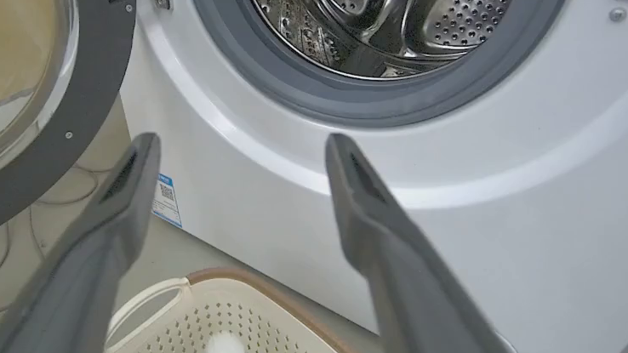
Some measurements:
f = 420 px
[INFO] direct distance the surface at (401, 333)–the surface at (46, 280): 0.06 m
[INFO] the surface at (230, 147) → the surface at (586, 293) length: 0.37 m
[INFO] the surface at (46, 280) camera distance: 0.06 m
[INFO] relative depth the surface at (307, 140) wrt the surface at (401, 333): 0.39 m
[INFO] the surface at (586, 293) camera distance: 0.40 m
[INFO] depth to the surface at (230, 147): 0.51 m
[INFO] the surface at (223, 145) depth: 0.51 m
[INFO] the surface at (210, 7) distance from the surface at (223, 145): 0.17 m
